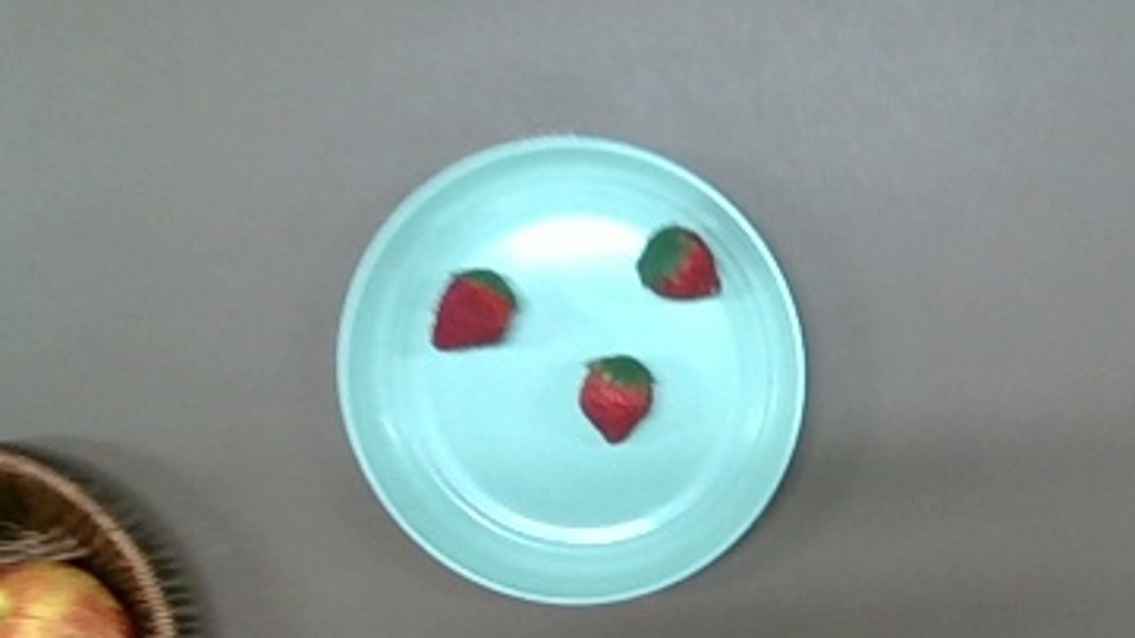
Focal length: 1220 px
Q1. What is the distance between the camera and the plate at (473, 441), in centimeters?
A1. 53.5 cm

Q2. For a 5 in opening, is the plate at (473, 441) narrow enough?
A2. no

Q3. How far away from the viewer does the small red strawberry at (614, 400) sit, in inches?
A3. 20.0 in

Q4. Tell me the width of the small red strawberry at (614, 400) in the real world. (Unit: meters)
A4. 0.032 m

